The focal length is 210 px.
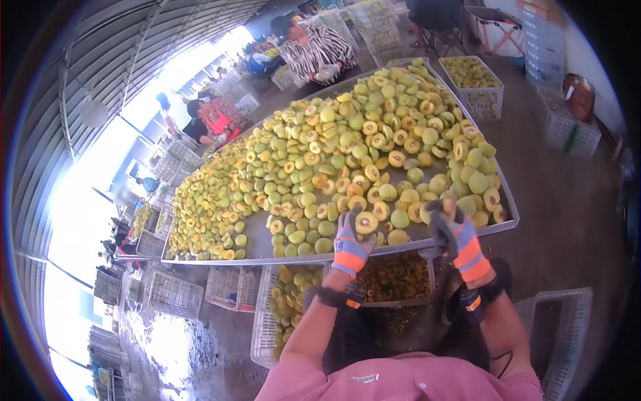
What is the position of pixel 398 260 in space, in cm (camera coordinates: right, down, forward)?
(31.7, 20.9, 83.2)

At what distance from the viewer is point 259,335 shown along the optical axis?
0.822 metres

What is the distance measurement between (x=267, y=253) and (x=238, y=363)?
3.238 feet

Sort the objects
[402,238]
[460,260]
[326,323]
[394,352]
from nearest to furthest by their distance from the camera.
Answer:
[460,260], [326,323], [402,238], [394,352]

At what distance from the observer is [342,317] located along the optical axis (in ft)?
1.343

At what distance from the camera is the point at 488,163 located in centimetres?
44.3

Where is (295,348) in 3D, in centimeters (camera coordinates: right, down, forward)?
(-6.1, 27.2, 34.4)

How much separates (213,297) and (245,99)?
3.584 meters

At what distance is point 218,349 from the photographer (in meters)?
1.242

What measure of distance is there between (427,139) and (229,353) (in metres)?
1.787

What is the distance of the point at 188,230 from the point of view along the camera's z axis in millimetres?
1213

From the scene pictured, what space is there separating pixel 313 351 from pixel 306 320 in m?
0.071

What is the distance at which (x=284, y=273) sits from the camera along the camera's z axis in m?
0.961

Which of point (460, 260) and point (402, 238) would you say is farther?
point (402, 238)

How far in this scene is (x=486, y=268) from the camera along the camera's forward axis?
10.61 inches

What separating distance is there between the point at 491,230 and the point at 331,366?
53.3 centimetres

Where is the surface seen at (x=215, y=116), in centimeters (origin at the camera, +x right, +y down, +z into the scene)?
(-123.5, -107.6, 188.9)

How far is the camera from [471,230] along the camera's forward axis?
0.941 feet

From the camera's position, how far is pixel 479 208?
1.434ft

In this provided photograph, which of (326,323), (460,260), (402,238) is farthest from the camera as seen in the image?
(402,238)

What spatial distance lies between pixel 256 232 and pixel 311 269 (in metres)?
0.325

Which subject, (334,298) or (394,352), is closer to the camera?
(334,298)
